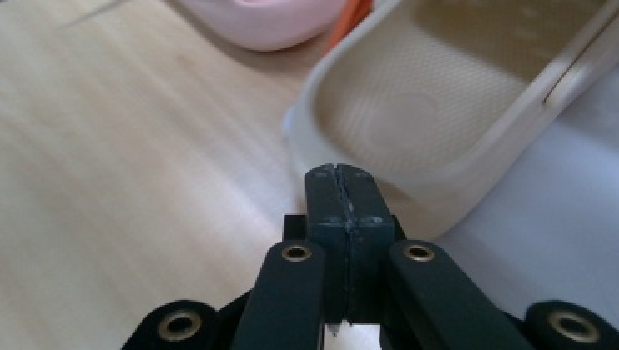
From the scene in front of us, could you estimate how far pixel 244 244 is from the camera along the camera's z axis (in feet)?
0.57

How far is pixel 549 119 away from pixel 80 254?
214mm

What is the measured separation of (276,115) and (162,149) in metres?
0.07

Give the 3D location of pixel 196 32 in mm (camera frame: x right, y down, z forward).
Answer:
(-81, -102, 258)

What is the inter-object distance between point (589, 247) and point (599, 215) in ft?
0.06

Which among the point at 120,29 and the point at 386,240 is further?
the point at 120,29

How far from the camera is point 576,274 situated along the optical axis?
154 millimetres

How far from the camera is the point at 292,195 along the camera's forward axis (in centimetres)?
18.7

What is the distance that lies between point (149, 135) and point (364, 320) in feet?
0.57

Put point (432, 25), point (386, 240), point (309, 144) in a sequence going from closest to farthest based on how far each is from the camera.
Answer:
point (386, 240), point (309, 144), point (432, 25)

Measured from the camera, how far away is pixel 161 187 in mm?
191

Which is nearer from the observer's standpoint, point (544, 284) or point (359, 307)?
point (359, 307)

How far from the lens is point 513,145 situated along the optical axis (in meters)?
0.13

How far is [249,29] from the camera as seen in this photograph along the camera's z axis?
223 mm

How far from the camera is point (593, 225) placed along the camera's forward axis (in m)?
0.17

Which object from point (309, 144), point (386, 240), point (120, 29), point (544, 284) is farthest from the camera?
point (120, 29)

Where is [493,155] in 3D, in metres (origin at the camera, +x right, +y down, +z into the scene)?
(0.063, -0.007, 0.124)

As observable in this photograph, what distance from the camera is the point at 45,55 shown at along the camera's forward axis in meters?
0.25

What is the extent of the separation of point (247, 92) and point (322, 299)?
183mm

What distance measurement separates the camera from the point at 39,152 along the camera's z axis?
8.06 inches

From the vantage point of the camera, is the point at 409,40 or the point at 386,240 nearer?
the point at 386,240

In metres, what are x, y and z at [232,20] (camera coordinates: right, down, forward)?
(-0.048, -0.096, 0.225)

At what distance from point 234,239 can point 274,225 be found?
2.0 centimetres
